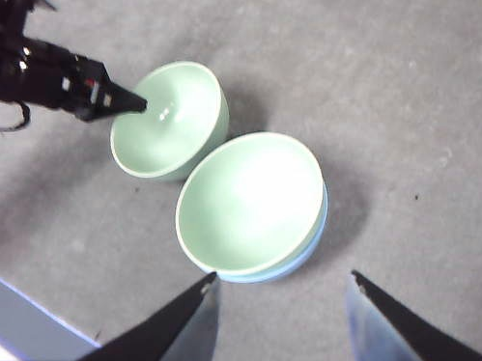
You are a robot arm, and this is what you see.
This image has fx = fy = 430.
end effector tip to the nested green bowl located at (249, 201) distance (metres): 0.29
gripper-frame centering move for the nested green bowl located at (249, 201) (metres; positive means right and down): [-0.03, 0.08]
